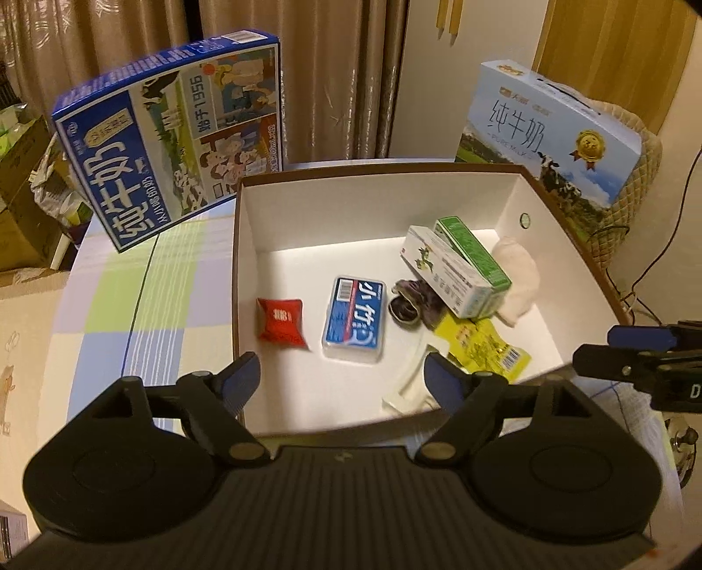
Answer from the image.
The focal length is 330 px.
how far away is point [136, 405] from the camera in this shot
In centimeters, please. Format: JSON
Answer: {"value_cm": 7}
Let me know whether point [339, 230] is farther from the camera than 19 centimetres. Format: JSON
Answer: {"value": true}
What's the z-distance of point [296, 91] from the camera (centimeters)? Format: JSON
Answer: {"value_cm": 122}
